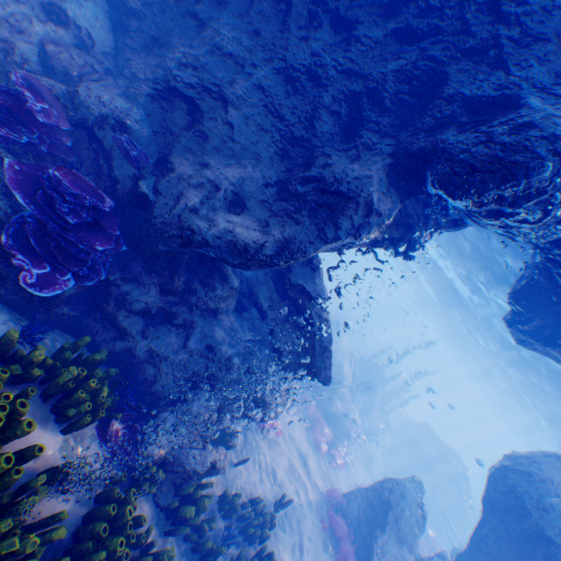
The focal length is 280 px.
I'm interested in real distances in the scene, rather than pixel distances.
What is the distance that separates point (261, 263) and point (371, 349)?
37.2m

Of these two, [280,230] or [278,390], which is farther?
[278,390]

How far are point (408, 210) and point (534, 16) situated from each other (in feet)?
11.8

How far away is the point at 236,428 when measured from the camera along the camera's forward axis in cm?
945

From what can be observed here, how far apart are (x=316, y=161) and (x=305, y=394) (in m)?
15.1

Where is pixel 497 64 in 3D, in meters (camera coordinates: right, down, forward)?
(3.67, -3.66, 4.75)

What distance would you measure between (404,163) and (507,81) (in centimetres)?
186

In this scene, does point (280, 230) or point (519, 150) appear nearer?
point (519, 150)

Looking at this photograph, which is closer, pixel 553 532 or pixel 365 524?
pixel 553 532

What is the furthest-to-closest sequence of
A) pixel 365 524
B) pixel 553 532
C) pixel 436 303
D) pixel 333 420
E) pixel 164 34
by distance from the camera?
pixel 436 303, pixel 333 420, pixel 365 524, pixel 553 532, pixel 164 34

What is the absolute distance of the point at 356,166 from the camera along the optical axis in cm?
549

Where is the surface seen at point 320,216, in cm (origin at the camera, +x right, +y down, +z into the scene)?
(81, -130, 568)

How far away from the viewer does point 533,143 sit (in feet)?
12.9

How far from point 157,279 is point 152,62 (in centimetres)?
505

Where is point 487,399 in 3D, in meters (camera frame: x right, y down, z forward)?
(34.50, 19.77, 46.69)

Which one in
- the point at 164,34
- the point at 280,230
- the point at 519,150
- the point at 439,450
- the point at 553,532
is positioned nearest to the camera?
the point at 519,150

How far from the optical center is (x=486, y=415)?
62000mm

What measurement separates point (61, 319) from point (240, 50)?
21.9 feet

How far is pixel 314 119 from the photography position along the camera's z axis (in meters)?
5.98

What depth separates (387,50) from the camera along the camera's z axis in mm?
5523

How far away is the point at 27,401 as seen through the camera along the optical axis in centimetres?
345

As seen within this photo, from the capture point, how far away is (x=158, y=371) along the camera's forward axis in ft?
20.4

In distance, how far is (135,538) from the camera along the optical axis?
4414mm
